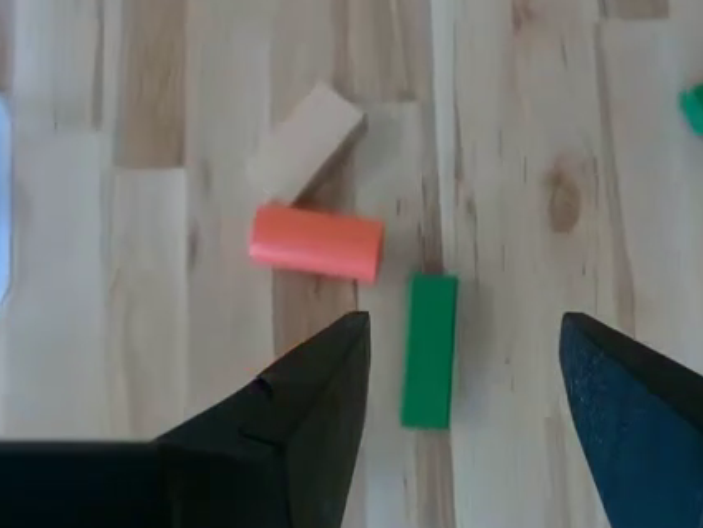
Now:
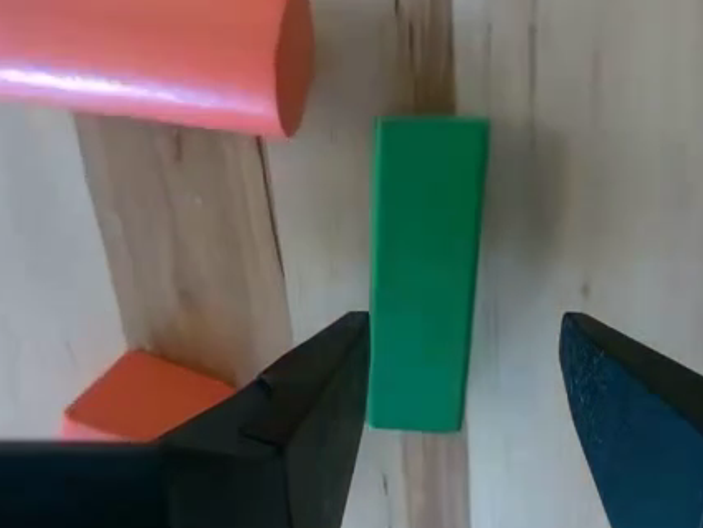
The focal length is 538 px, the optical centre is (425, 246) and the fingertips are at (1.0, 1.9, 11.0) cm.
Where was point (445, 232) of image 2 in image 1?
[440, 322]
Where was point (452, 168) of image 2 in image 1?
[443, 294]
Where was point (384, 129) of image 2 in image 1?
[414, 281]
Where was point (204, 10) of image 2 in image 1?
[350, 232]
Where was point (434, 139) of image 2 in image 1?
[434, 285]
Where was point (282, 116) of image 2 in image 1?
[375, 272]
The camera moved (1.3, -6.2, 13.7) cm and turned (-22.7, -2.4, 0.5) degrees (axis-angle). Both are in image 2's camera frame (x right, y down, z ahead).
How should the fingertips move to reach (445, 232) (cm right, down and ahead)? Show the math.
Match in image 1: (440, 322)
Lens distortion: small
Without the rotation = (440, 322) rotated by (22.7, 2.4, -0.5) degrees = (463, 105)
Disparity in y = 105 − 232 = -127 px
Pixels from centre = 105 − 246 = -141 px
Depth = (focal length × move down − pixels from centre × move ahead) ÷ disparity = (538 × (-6.2) − (-141) × 13.7) ÷ (-127) = (-3335.6 − (-1931.7)) ÷ (-127) = -1403.9 ÷ (-127) = 11.1 cm
Right of the camera = (x − centre x) × depth ÷ focal length = (445 − 425) × 11.1 ÷ 538 = 0.4 cm
Down from the camera = (y − centre y) × depth ÷ focal length = (232 − 246) × 11.1 ÷ 538 = -0.3 cm
Offset = (right, down, depth) − fingertips = (0.4, -0.3, 11.1) − (1.0, 1.9, 11.0) = (-0.6, -2.2, 0.1) cm
Is that point where the fingertips would close? no
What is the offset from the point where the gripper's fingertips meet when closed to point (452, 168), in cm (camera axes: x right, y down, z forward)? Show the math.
Match in image 1: (443, 294)
Lens distortion: small
Without the rotation = (443, 294) rotated by (22.7, 2.4, -0.5) degrees = (467, 75)
Disparity in y = 75 − 168 = -93 px
Pixels from centre = 75 − 246 = -171 px
Depth = (focal length × move down − pixels from centre × move ahead) ÷ disparity = (538 × (-6.2) − (-171) × 13.7) ÷ (-93) = (-3335.6 − (-2342.7)) ÷ (-93) = -992.9 ÷ (-93) = 10.7 cm
Right of the camera = (x − centre x) × depth ÷ focal length = (452 − 425) × 10.7 ÷ 538 = 0.5 cm
Down from the camera = (y − centre y) × depth ÷ focal length = (168 − 246) × 10.7 ÷ 538 = -1.6 cm
Offset = (right, down, depth) − fingertips = (0.5, -1.6, 10.7) − (1.0, 1.9, 11.0) = (-0.5, -3.5, -0.3) cm
Is that point where the fingertips would close? no
